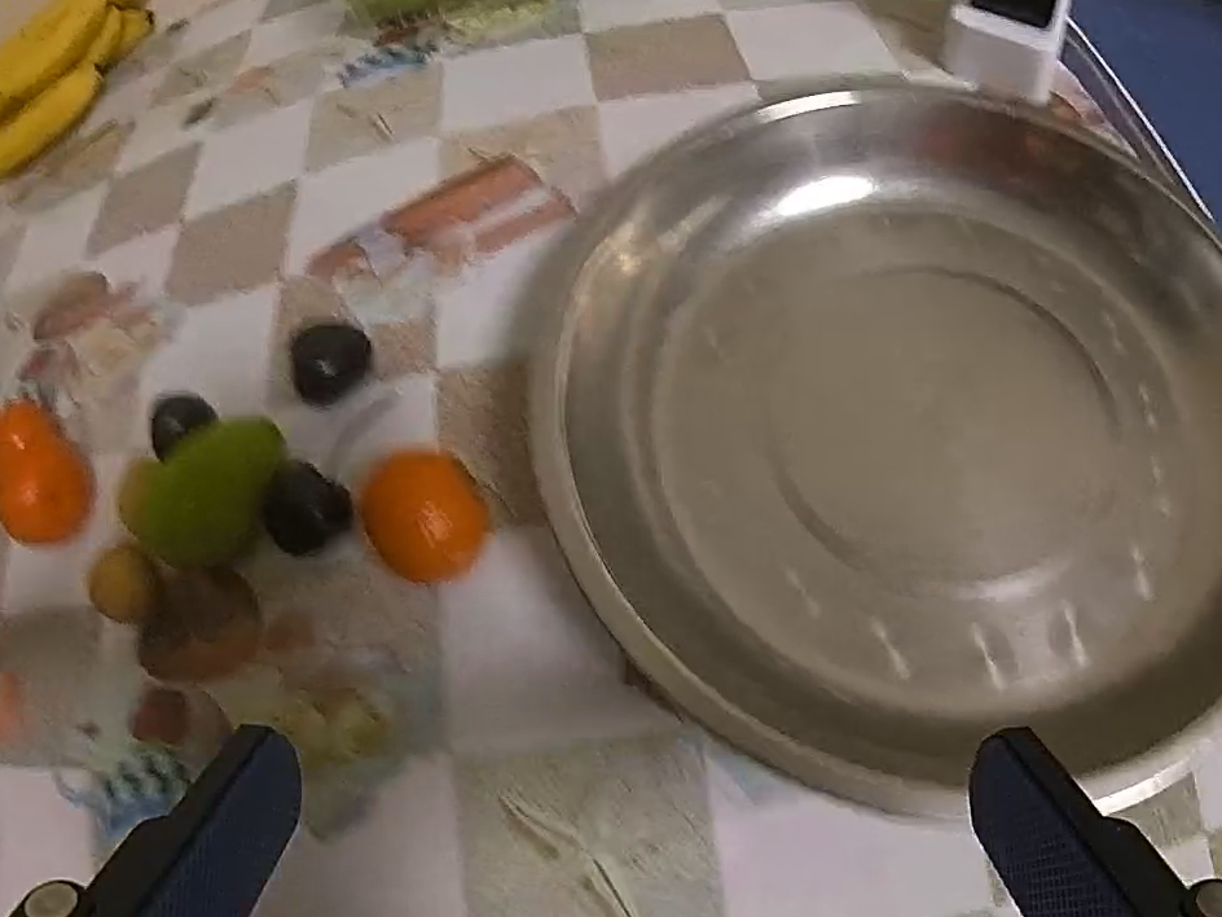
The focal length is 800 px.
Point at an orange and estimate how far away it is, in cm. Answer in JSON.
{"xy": [421, 507], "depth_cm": 20.1}
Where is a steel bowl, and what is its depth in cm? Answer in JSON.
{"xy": [924, 437], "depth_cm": 22.2}
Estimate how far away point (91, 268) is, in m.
0.32
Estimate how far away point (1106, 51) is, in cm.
28.9
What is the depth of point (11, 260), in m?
0.34
